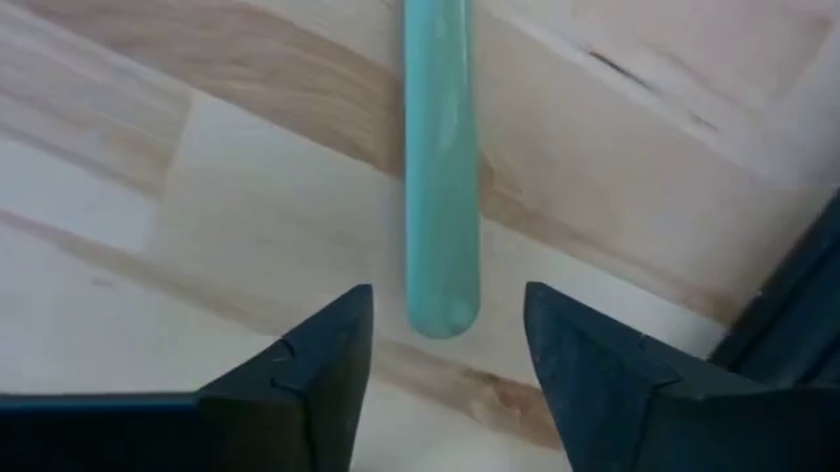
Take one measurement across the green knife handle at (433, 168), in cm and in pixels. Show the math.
Physical size ≈ 1.8 cm
Opposite edges: (404, 169), (478, 168)
Size in pixels = √((478 - 404)² + (169 - 168)²) = 74 px
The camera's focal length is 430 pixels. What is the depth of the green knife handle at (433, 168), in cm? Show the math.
Distance from the camera = focal length × physical size / size in pixels = 430 × 1.8 / 74 = 10.5 cm
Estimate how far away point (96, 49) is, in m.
0.10
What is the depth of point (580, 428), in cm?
7.9
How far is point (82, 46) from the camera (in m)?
0.10
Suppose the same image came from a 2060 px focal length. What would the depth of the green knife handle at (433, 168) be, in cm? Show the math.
Distance from the camera = focal length × physical size / size in pixels = 2060 × 1.8 / 74 = 50.1 cm
